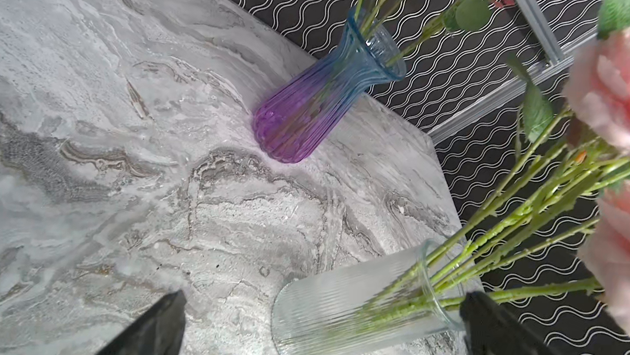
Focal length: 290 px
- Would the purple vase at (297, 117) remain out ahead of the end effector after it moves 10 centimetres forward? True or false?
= True.
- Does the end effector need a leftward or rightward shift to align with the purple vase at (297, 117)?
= left
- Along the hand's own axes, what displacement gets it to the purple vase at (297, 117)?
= 3.5 centimetres left, 5.9 centimetres down, 30.7 centimetres forward.
